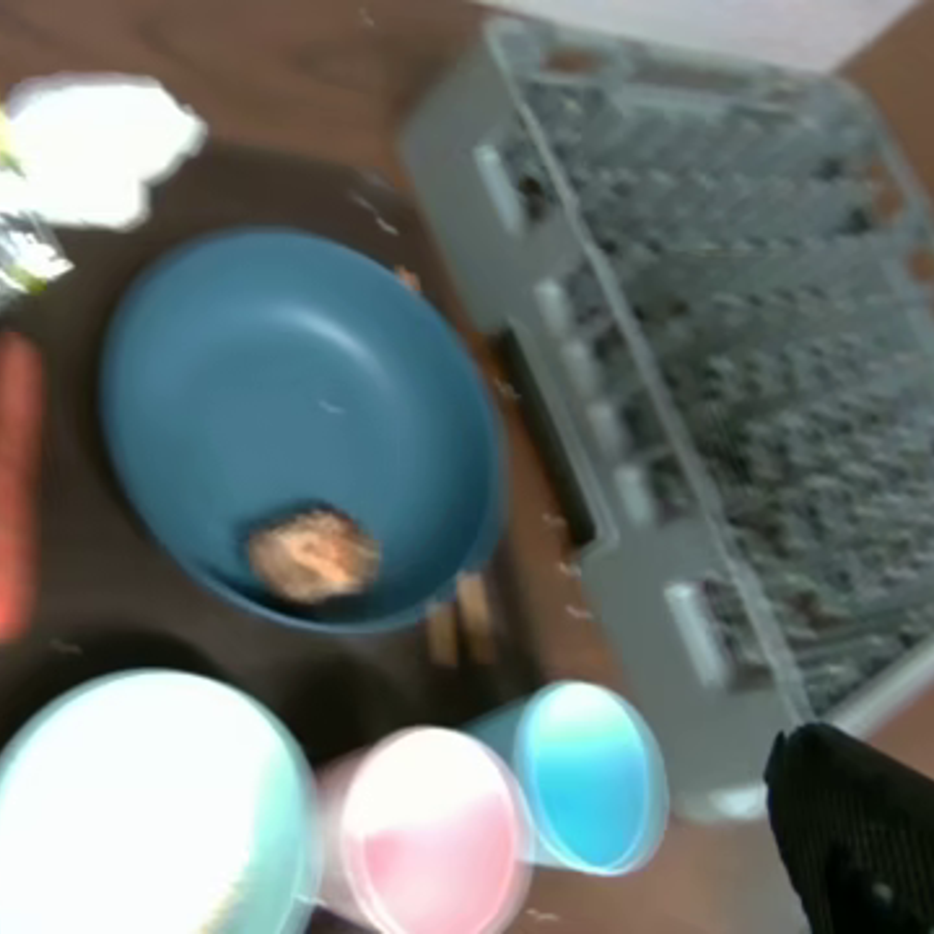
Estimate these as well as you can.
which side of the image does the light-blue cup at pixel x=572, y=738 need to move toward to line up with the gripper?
Left
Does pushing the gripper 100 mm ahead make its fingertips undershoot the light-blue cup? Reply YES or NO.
YES
